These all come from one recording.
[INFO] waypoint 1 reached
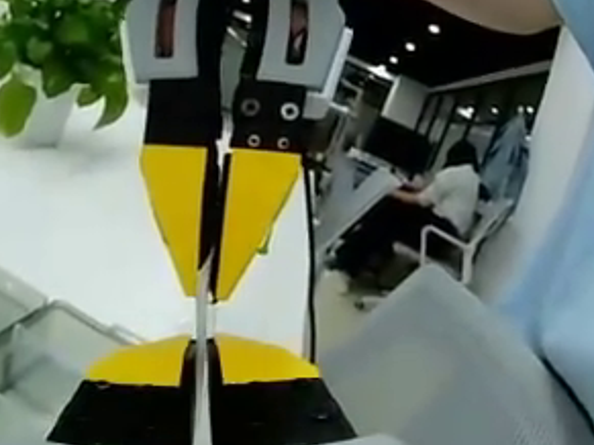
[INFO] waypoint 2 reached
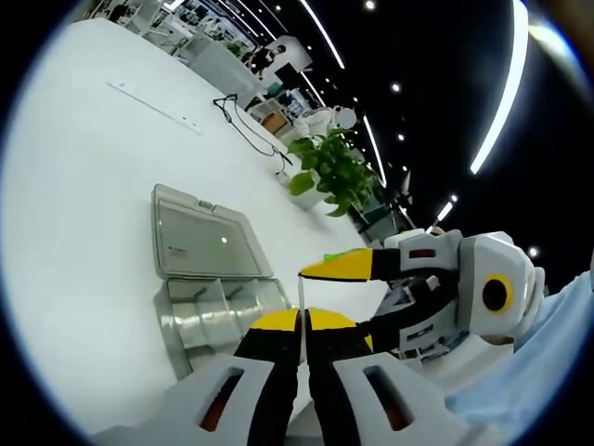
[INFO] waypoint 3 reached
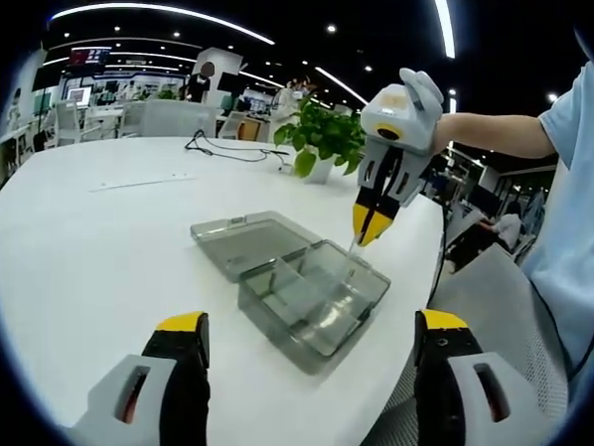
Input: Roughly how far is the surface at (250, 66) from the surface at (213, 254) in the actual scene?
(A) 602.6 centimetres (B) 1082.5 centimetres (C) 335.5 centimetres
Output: A
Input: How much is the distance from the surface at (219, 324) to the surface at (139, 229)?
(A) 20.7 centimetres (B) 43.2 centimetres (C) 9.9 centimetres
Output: A
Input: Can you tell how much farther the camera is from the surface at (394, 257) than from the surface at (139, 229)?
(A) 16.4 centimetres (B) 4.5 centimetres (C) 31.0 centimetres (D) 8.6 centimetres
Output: A
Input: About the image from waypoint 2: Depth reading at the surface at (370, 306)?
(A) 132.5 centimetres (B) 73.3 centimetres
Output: B
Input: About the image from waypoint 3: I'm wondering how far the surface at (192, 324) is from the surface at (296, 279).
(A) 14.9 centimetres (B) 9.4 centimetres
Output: A
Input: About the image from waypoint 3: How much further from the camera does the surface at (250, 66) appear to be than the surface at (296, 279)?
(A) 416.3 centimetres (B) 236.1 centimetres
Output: A
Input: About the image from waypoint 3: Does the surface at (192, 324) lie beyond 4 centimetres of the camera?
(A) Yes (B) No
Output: A
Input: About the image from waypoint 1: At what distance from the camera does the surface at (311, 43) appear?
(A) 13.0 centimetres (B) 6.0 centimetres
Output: A
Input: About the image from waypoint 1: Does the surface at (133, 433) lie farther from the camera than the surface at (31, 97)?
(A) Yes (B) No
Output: B
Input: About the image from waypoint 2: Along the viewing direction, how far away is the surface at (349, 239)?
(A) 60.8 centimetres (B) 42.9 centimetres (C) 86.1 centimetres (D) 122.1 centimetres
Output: D
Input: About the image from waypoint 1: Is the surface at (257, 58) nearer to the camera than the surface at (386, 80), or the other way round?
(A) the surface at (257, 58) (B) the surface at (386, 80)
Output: A
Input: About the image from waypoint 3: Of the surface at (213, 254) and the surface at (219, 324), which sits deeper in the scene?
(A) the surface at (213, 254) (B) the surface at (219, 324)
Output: A
